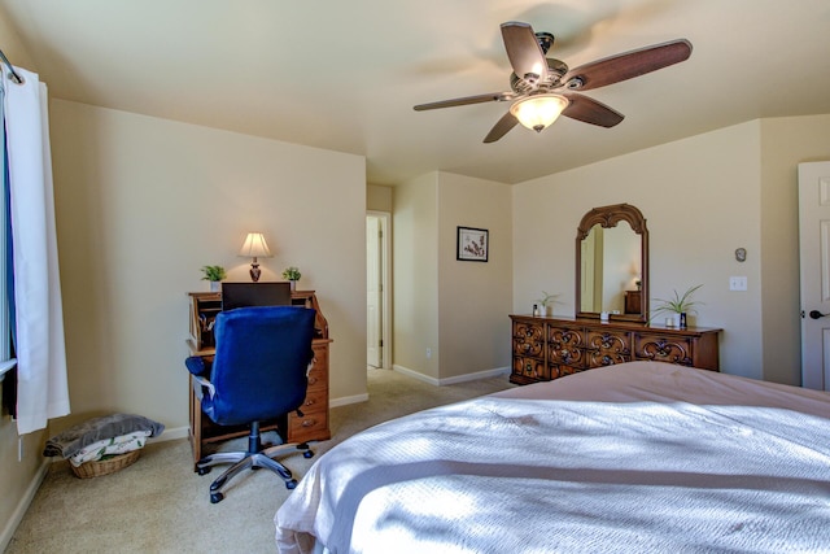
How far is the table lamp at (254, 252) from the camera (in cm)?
313.7
